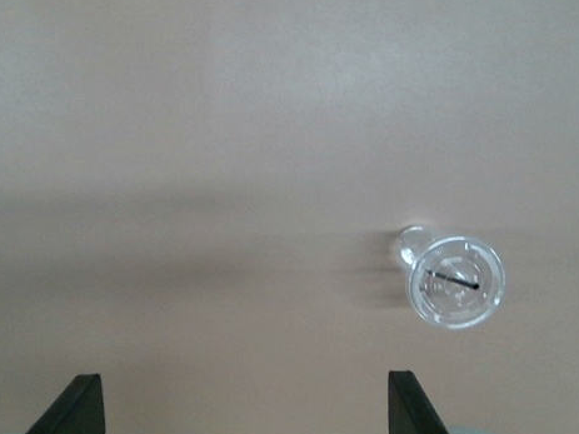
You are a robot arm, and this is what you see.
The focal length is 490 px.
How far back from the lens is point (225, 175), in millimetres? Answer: About 606 mm from the camera.
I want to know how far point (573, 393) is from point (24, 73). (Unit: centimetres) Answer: Roughly 83.7 cm in a straight line.
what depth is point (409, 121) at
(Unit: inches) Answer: Roughly 23.6 in.
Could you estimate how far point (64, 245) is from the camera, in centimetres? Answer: The camera is 61.8 cm from point (64, 245).
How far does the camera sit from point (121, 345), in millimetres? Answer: Roughly 647 mm.
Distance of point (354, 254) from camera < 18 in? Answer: No.
